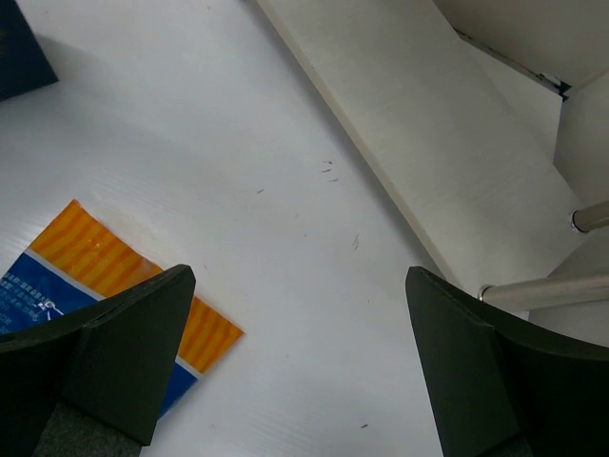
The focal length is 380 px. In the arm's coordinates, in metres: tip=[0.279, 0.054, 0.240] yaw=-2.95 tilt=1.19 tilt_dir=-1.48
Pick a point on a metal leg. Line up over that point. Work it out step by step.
Metal leg: pixel (557, 290)
Where the gripper would land: (250, 315)
Error right in the image ~ 0.217 m
Error up in the image ~ 0.012 m
Image right, in the arm's axes = (cos(yaw), sin(yaw)) = (cos(-2.95), sin(-2.95)) = (-0.982, -0.190)
Image up, in the arm's axes = (-sin(yaw), cos(yaw)) = (0.190, -0.982)
Move = error right * image right + error up * image up = 0.217 * (-0.982, -0.190) + 0.012 * (0.190, -0.982) = (-0.211, -0.053) m
Target = tip + move = (0.279, 0.054) + (-0.211, -0.053) = (0.068, 0.001) m
Distance to move = sqrt((-0.211)**2 + (-0.053)**2) = 0.218 m
Lined up already (within 0.02 m)? 0.218 >= 0.02, so no
